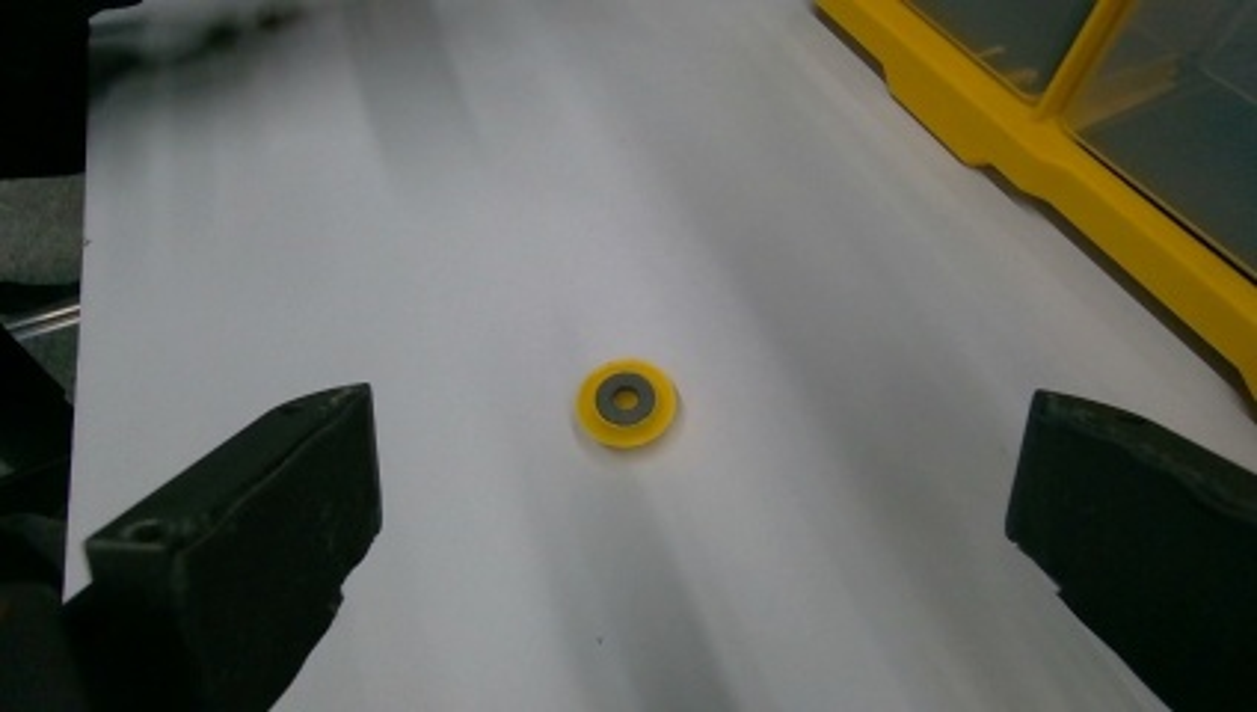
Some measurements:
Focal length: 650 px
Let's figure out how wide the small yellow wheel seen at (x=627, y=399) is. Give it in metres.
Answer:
Something like 0.030 m.
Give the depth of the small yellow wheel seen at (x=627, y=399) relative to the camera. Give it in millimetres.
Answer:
Around 196 mm.
